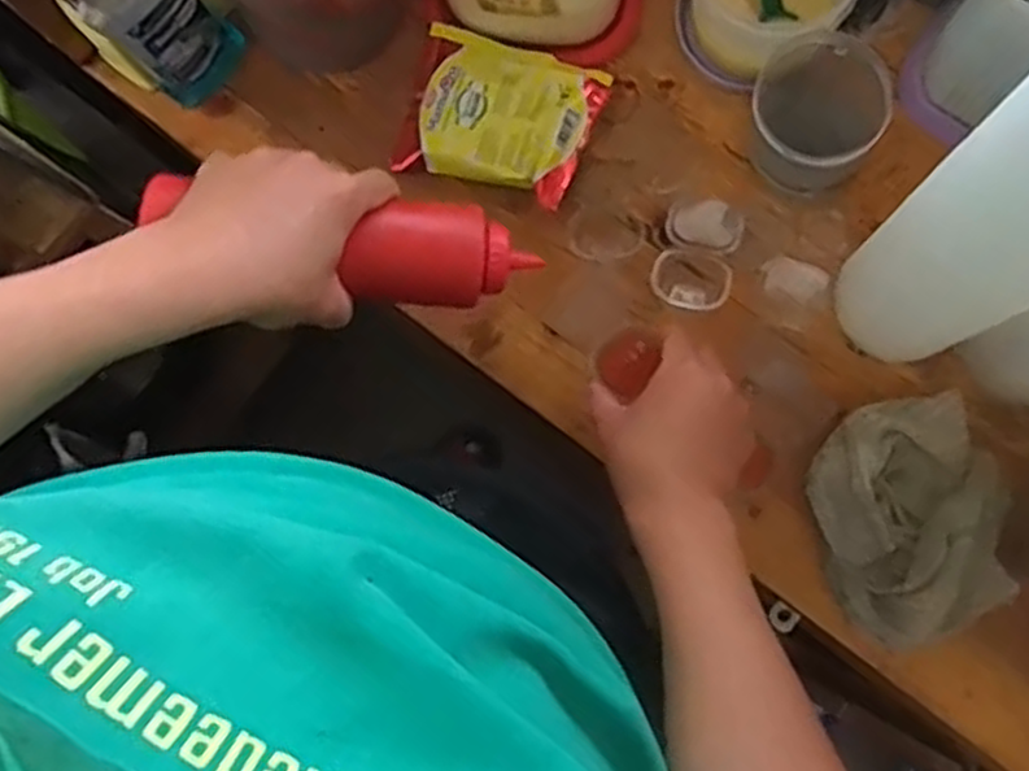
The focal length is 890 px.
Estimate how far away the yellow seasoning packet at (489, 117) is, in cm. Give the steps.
Edges: (419, 96), (587, 142)
Real span ≈ 12.9 cm
Span in the image = √((587 − 419)² + (142 − 96)²) = 174 px
Depth = focal length × real span ÷ span in the image = 890 × 12.9 ÷ 174 = 66.0 cm
